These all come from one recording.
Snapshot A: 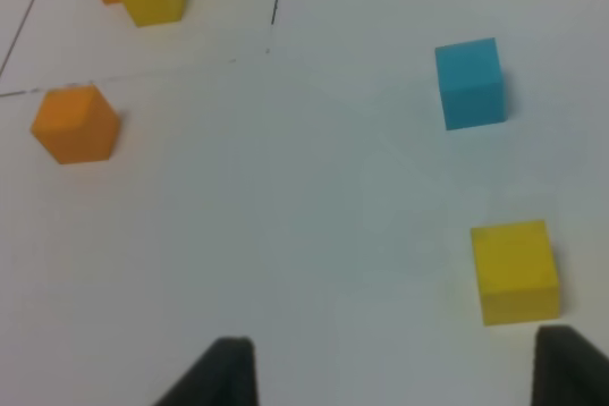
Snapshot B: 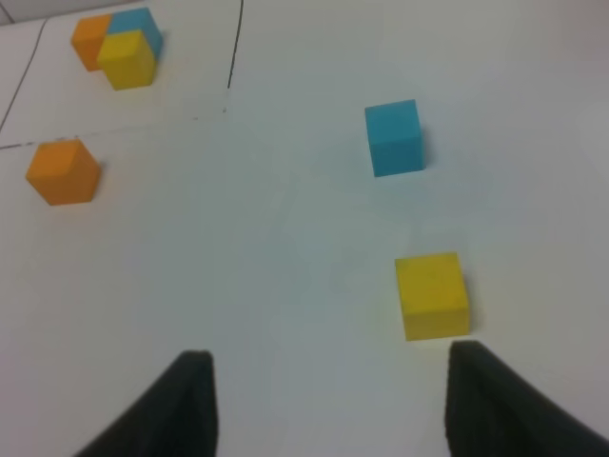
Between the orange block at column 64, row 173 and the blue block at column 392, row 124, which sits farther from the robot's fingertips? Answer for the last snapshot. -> The orange block.
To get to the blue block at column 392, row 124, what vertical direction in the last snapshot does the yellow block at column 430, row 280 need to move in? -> Up.
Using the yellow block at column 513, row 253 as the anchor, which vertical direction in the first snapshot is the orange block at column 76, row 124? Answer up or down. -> Up.
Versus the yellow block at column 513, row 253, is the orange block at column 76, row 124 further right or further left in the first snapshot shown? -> Left.
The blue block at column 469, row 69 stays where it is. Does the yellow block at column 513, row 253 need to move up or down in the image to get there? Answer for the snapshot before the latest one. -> Up.
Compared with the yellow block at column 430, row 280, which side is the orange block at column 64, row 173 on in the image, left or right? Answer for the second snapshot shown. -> Left.
